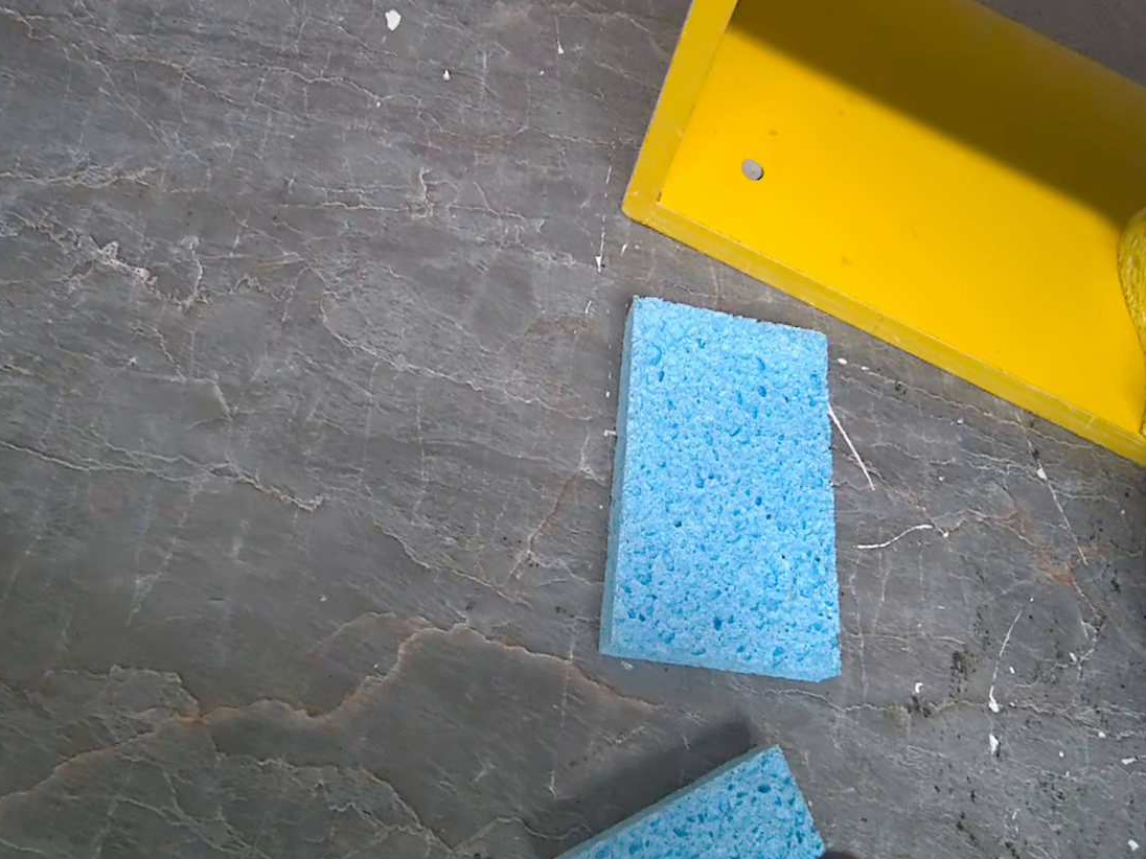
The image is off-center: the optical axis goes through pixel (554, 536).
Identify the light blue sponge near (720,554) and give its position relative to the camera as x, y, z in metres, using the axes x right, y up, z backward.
(0.055, -0.012, -0.230)
